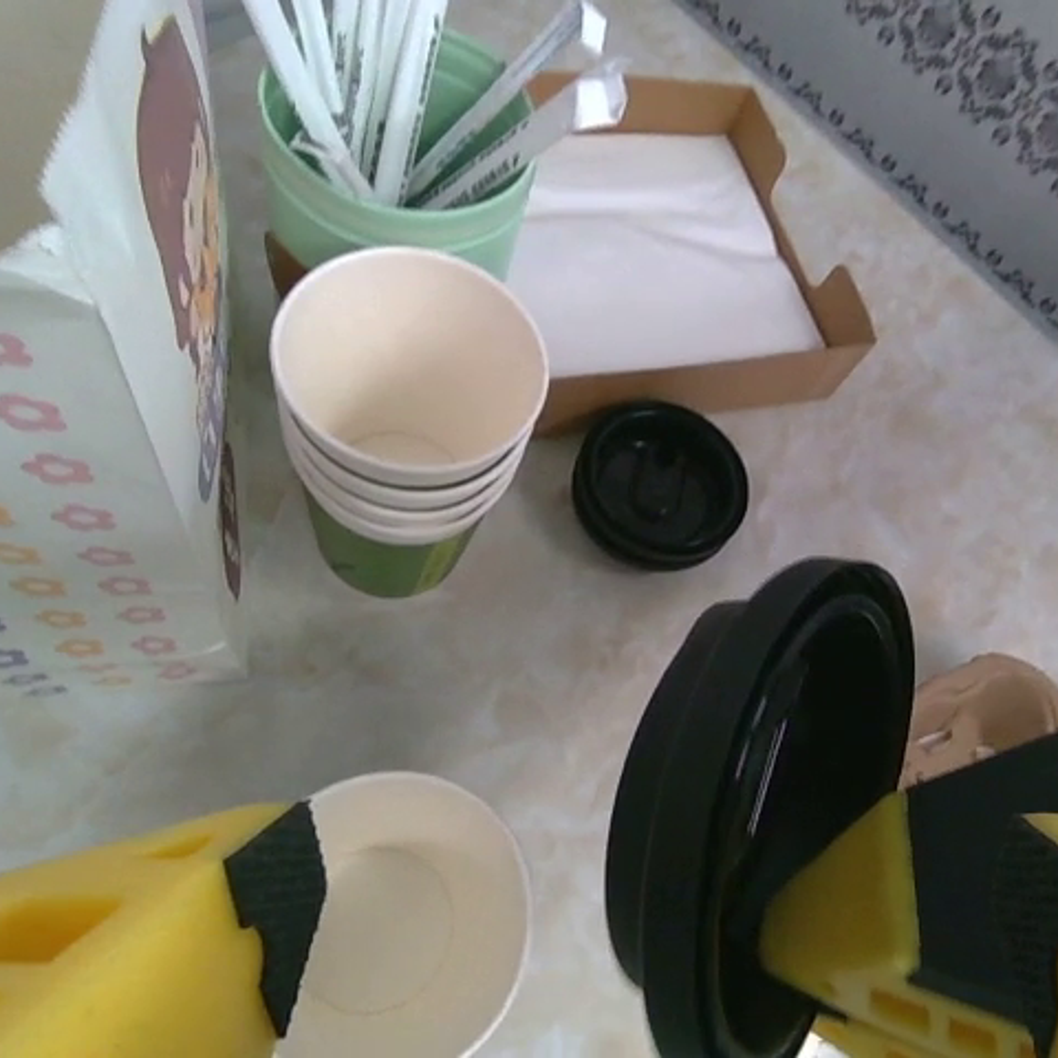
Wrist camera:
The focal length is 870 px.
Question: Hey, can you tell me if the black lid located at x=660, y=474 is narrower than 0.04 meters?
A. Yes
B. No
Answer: B

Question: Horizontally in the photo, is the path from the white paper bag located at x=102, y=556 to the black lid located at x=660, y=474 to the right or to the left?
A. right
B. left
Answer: A

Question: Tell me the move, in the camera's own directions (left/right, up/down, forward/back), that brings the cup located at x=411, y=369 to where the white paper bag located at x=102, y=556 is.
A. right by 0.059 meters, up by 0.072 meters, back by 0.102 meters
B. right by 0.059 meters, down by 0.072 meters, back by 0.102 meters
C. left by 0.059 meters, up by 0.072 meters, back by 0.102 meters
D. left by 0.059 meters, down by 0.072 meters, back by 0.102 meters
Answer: D

